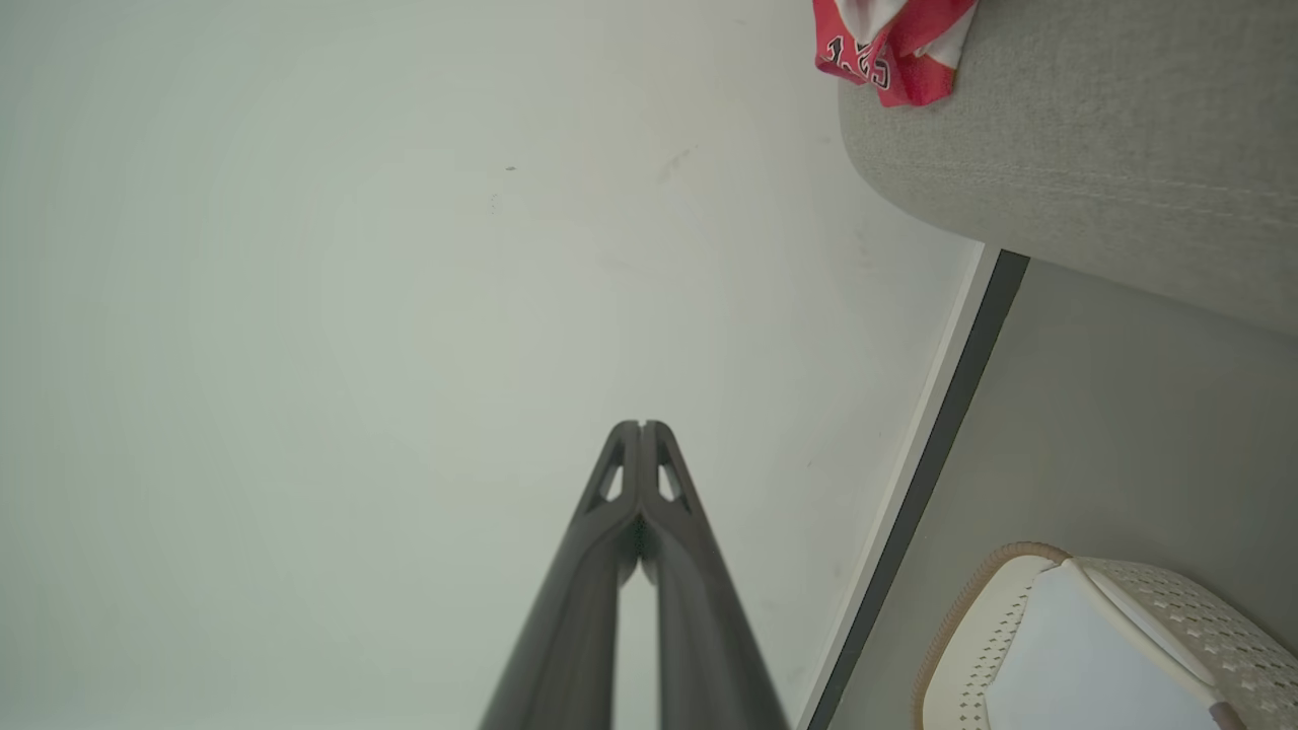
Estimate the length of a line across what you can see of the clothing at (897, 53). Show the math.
Actual size ≈ 7.2 cm
Endpoints: (815, 53), (960, 53)
Size in pixels = 960 - 815 = 145 px
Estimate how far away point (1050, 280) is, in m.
0.546
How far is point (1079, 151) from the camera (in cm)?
17.7
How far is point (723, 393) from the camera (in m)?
0.632
